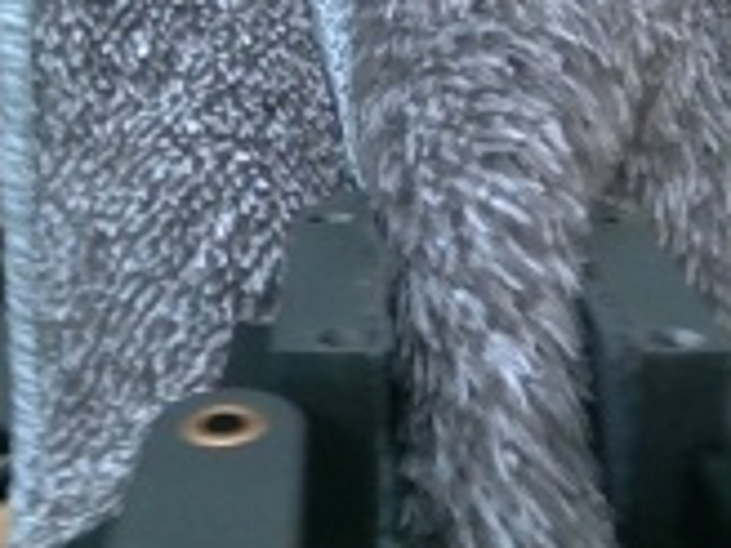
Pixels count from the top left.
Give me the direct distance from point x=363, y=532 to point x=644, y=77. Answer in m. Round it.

Just about 0.06 meters.

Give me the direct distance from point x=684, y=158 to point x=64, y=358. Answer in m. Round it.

Just about 0.07 meters.

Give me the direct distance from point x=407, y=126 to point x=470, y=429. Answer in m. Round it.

Just about 0.03 meters.

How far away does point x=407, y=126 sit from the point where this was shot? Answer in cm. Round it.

Estimated at 9 centimeters.

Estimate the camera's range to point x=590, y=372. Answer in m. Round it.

0.08 meters or so.

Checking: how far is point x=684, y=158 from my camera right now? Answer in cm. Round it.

Point x=684, y=158 sits about 10 centimeters away.

